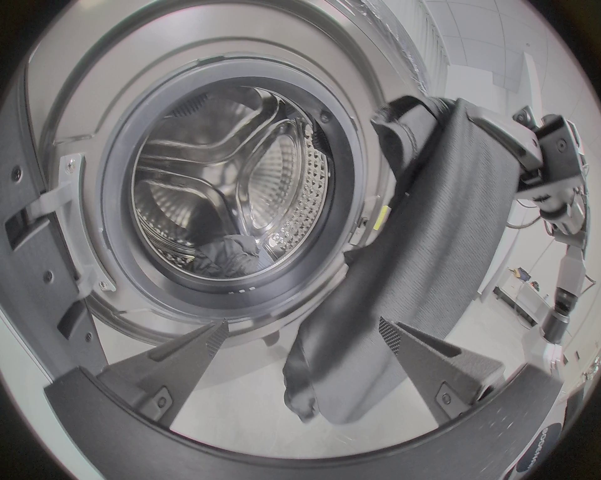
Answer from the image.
Find the real distance, not the image one, between the drum @ x=251, y=162 and point x=368, y=123. Answer in m. Digits only. 0.309
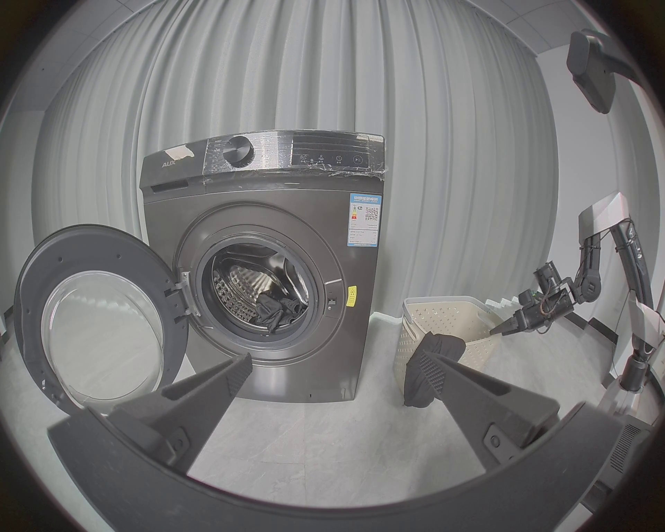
Find the real distance, not the image one, between point x=493, y=244 and the dial @ x=238, y=149. Answer in m. Digits only. 1.568
